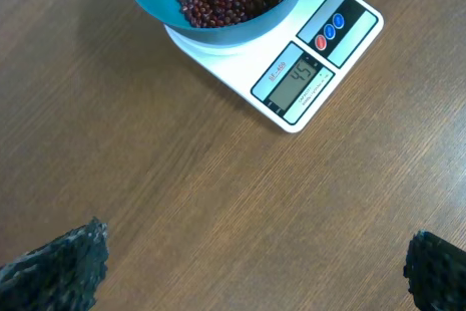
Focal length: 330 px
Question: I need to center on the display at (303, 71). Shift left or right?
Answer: Should be right.

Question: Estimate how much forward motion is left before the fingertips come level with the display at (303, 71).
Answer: About 244 mm, forward only.

